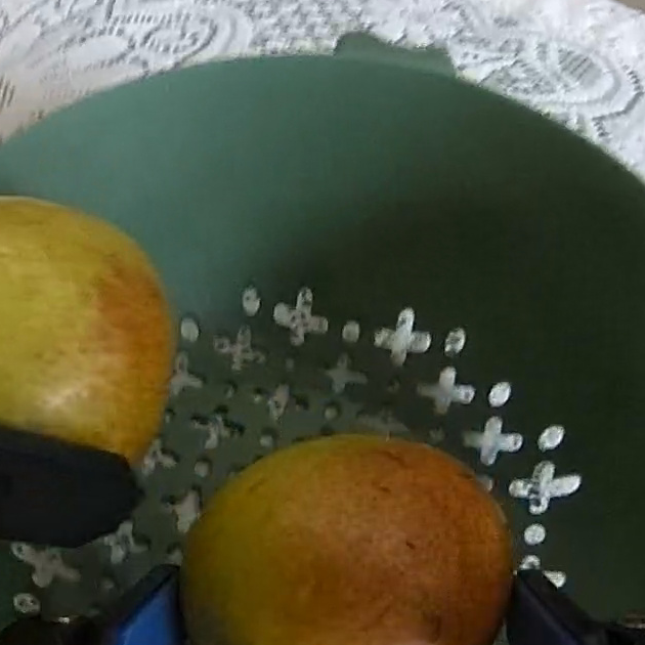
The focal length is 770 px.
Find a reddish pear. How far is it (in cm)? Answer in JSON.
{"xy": [352, 582], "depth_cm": 11.5}
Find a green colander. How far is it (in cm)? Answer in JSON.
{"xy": [618, 285], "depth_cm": 18.1}
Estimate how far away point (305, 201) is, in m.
0.21
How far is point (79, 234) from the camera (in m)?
0.13
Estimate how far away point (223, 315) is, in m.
0.23
